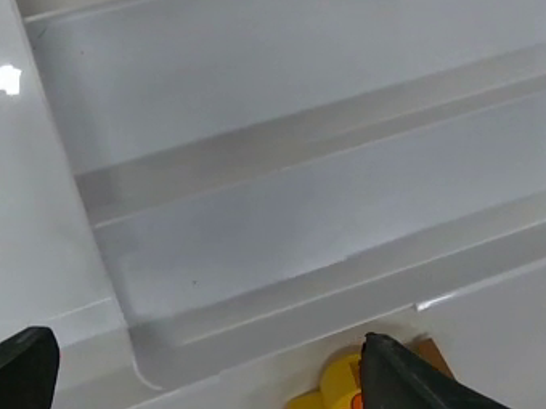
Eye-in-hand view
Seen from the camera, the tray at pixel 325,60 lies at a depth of 298 millimetres.
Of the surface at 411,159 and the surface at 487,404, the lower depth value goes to the surface at 487,404.
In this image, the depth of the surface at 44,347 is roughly 135 millimetres.
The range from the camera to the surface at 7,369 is 112 millimetres.
